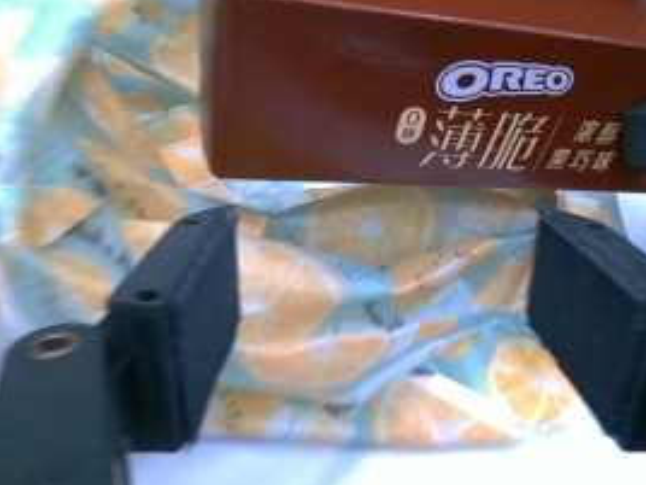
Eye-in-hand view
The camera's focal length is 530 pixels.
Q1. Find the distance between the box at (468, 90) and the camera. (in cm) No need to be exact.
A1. 14 cm.

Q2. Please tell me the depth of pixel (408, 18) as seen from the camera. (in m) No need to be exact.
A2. 0.13 m.

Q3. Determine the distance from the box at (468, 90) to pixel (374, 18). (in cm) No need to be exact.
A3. 3 cm.

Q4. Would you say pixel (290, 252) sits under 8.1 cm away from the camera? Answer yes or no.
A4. No.

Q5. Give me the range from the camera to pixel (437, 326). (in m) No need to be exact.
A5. 0.18 m.

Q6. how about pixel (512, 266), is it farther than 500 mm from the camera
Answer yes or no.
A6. No.

